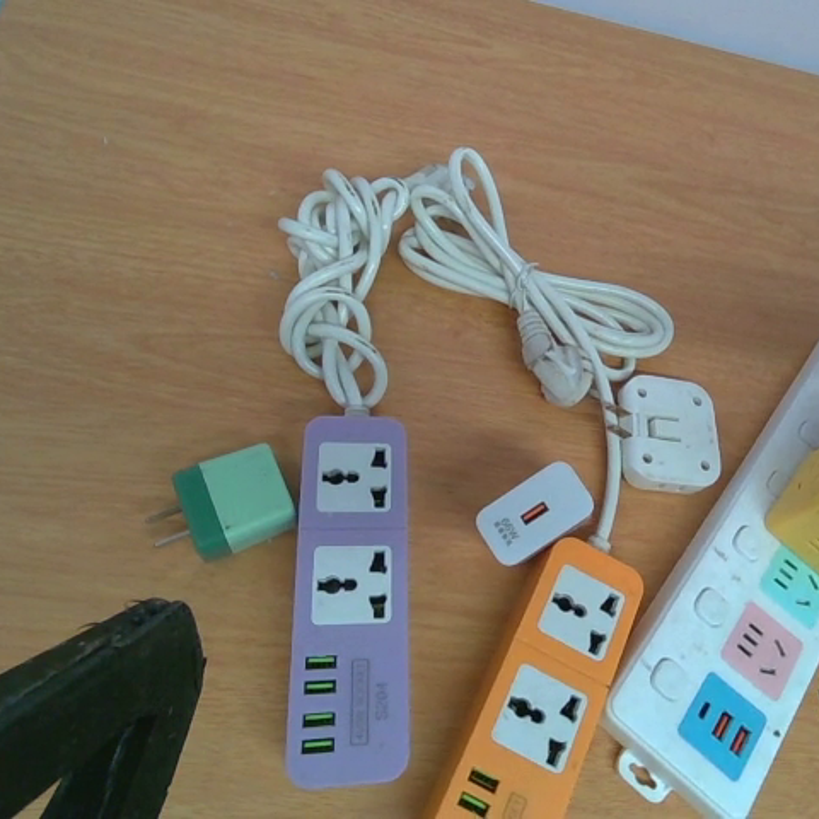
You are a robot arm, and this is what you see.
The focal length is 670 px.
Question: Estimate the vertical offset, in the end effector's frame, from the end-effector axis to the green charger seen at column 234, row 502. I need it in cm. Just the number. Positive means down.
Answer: 9.7

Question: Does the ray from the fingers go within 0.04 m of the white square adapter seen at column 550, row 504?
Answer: Nope.

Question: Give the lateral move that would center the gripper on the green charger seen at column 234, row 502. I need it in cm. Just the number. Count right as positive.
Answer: -12.4

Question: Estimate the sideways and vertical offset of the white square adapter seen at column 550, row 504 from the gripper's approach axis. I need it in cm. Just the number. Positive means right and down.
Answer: 1.7, 9.8

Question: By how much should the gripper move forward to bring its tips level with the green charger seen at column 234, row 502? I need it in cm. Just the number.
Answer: 17.6

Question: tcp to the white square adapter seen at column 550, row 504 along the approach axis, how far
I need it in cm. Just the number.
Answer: 17.8

